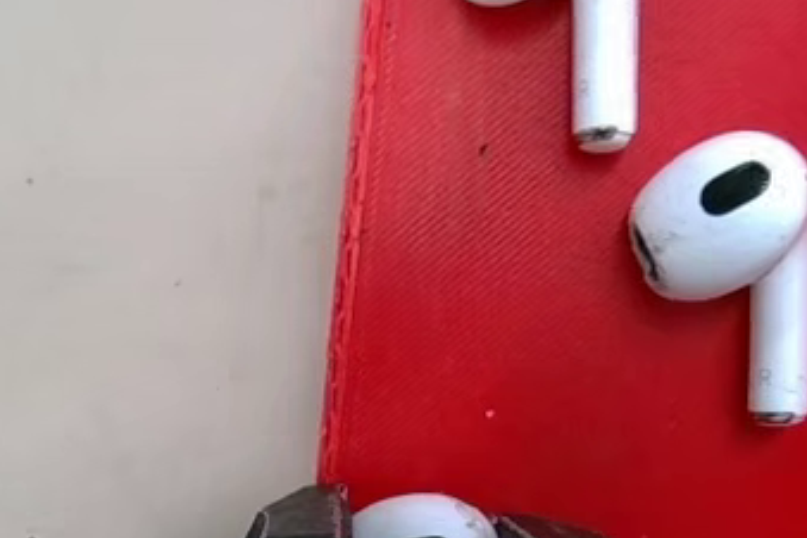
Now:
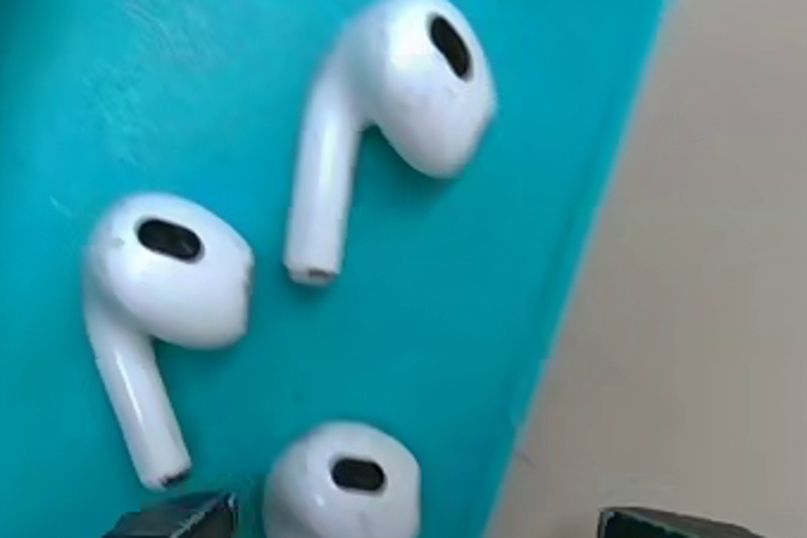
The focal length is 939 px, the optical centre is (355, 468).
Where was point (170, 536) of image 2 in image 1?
on the gripper
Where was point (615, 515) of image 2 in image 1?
on the gripper
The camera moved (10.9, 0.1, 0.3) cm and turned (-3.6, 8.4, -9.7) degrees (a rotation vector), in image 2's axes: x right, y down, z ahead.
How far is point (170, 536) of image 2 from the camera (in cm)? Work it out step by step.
In image 1: it moves with the camera, so can't triangulate
Depth by eye ≈ 8.3 cm
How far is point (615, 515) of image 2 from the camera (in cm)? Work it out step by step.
In image 1: it moves with the camera, so can't triangulate
Depth by eye ≈ 10.5 cm
